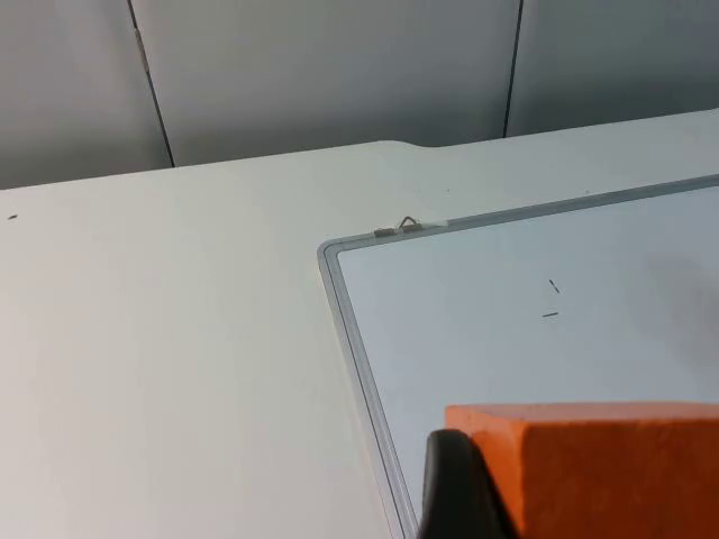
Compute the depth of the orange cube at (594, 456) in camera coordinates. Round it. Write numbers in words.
Ten centimetres.
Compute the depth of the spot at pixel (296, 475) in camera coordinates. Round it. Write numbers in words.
Forty-six centimetres.
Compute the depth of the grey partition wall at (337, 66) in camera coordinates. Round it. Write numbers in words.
Seventy-six centimetres.
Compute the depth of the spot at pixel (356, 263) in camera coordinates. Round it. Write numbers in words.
Sixty-one centimetres.
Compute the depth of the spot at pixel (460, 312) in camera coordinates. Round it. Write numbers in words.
Fifty-six centimetres.
